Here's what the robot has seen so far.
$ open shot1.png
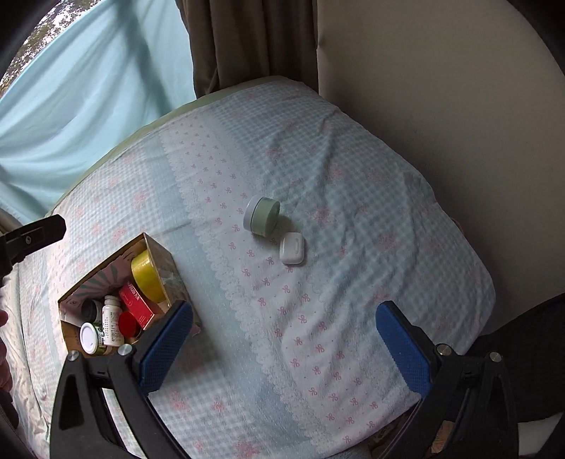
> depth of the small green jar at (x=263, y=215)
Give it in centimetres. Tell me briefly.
Depth: 36 cm.
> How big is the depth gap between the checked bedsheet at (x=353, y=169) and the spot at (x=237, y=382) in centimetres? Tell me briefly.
Just about 14 cm.
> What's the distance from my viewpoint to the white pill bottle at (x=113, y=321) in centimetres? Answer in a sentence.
It's 31 cm away.
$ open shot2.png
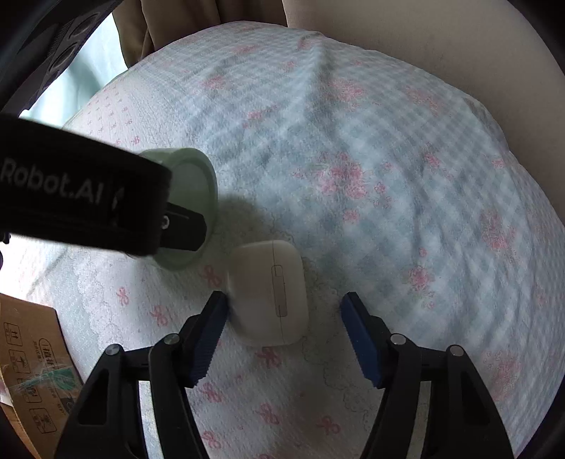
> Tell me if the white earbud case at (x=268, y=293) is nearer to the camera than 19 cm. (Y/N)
Y
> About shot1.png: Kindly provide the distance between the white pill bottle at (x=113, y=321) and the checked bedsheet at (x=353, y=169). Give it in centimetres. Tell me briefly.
~61 cm
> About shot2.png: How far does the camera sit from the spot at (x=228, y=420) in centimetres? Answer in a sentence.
Its depth is about 10 cm.
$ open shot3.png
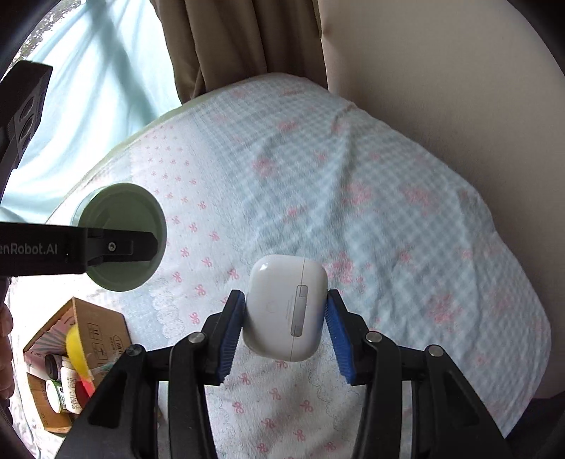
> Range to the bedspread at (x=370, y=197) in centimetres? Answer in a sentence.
It's 27 cm away.
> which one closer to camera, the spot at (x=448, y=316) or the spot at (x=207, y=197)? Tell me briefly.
The spot at (x=448, y=316).
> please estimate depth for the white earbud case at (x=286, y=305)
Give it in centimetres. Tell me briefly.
Looks like 10 cm.
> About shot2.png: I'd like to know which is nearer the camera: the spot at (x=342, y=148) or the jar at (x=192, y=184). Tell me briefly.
Should be the jar at (x=192, y=184).
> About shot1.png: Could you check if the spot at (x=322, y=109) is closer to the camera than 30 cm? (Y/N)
N
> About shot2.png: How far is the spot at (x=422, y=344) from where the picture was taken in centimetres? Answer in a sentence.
The camera is 10 cm from the spot at (x=422, y=344).
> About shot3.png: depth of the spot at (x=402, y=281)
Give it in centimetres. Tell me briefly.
Around 22 cm.
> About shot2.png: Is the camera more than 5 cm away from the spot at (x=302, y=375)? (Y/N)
Y
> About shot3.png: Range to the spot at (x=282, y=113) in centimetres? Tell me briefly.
39 cm from the camera.
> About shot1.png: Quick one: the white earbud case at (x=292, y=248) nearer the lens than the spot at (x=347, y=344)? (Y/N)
N
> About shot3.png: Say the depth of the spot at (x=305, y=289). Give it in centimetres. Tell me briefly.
Roughly 11 cm.
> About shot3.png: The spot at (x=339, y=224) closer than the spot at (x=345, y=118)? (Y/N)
Y
